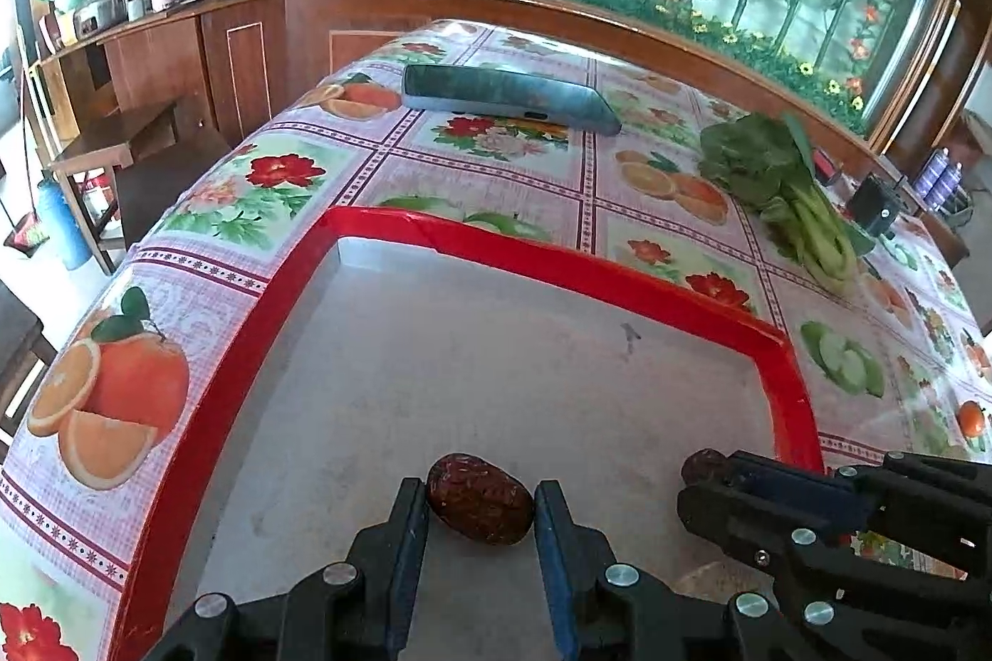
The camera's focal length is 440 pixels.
So the gripper opens to 2 in. Is the wrinkled dark red date narrow enough for it? Yes or no?
yes
The wrinkled dark red date stays put; to reach it, must the flower-and-fruit printed cloth at (x=258, y=182) move farther from the camera or closer to it?
closer
In this wrist-camera image, is the wrinkled dark red date closer to the camera than the dark phone or farther from it?
closer
Which vertical direction in the image is the wrinkled dark red date from the flower-and-fruit printed cloth at (x=258, y=182)? Answer up or down.
down
hey, in this photo is the dark phone on the left or right side of the flower-and-fruit printed cloth at (x=258, y=182)?
right
